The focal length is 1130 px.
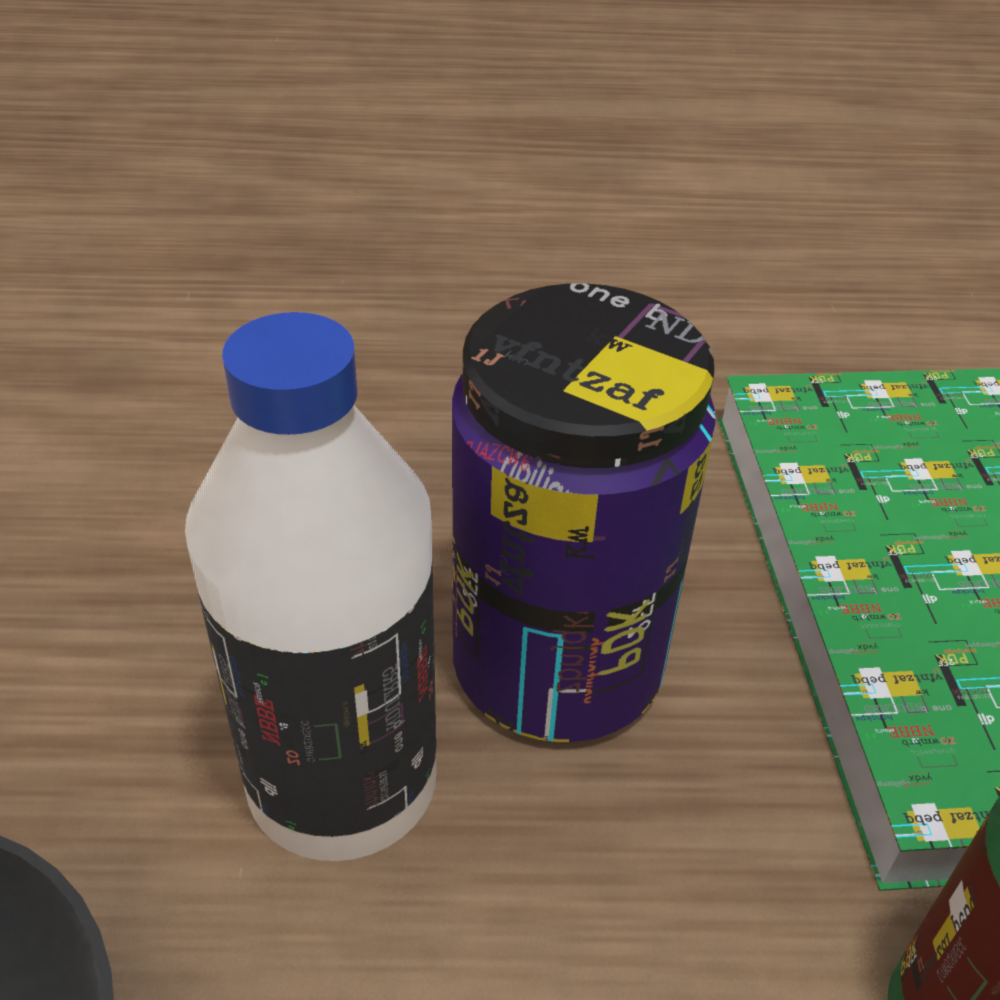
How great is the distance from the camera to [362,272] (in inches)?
23.79

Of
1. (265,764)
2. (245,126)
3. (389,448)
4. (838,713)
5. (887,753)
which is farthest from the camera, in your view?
(245,126)

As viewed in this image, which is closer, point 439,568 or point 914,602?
point 914,602

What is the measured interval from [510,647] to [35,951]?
160mm

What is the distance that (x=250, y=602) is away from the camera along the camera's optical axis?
0.275 m

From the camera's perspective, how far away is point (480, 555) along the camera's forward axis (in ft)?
1.120

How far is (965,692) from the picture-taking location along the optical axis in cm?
38.1

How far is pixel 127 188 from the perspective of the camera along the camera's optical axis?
0.663m

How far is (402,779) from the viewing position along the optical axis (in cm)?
34.3

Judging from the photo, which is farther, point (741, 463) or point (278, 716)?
point (741, 463)

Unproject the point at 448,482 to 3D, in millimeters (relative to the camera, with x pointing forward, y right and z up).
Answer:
(487, -22, 8)

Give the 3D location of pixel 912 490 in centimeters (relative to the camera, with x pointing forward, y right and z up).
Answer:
(45.4, 16.5, 0.4)

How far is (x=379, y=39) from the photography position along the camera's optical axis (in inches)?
32.73

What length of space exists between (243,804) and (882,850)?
0.674 feet

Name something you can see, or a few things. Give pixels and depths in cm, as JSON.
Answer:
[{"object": "jar", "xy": [574, 504], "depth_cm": 30.8}]

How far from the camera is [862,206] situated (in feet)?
2.200

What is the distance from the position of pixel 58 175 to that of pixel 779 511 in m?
0.479

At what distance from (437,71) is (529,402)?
56.6 cm
